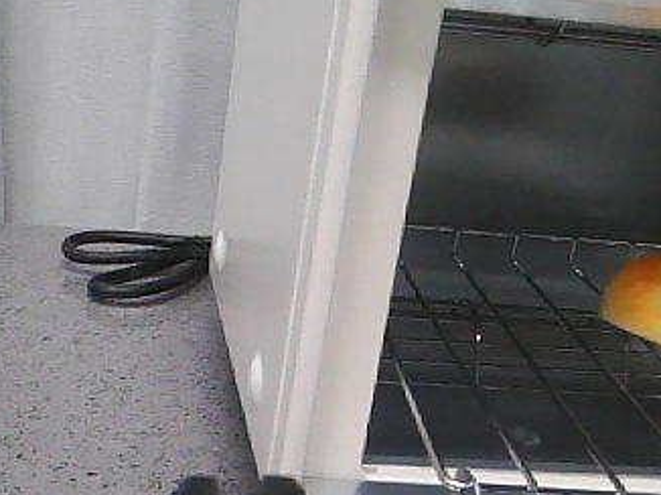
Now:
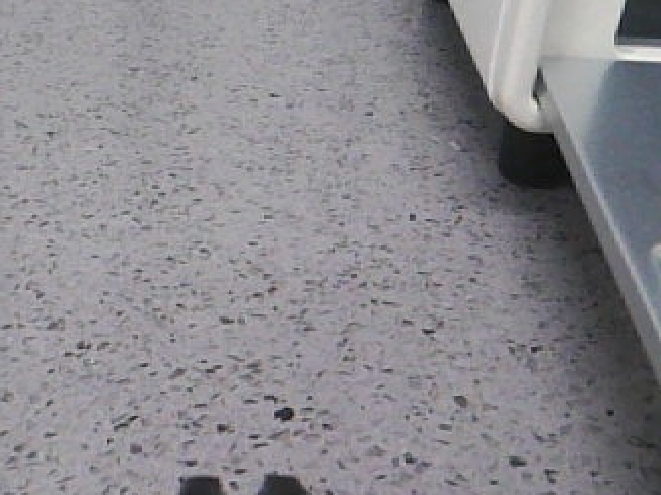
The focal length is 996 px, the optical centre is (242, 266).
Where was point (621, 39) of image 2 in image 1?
[366, 459]
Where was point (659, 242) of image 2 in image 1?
out of view
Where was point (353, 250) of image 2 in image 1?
out of view
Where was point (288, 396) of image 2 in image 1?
out of view
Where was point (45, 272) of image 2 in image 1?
out of view
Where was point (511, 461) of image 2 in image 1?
out of view
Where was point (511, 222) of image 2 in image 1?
out of view
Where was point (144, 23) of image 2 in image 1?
out of view
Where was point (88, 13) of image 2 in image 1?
out of view
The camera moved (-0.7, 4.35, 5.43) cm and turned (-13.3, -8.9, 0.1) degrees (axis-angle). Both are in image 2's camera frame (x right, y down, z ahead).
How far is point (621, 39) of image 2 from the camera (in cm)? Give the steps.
Match in image 1: (366, 459)
Lens distortion: small
Without the rotation = (366, 459) rotated by (13.3, 8.9, -0.1) degrees = (525, 227)
Shift in y = 227 - 39 = 188 px
Pixels from centre = 227 - 266 = -39 px
Depth = (focal length * move down - pixels from centre * move ahead) / shift = (996 * 4.35 - (-39) * 5.43) / 188 = (4332.6 - (-211.77)) / 188 = 4544.37 / 188 = 24.2 cm
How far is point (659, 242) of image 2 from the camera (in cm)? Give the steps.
Match in image 1: out of view, so can't triangulate
Depth ≈ 18.4 cm
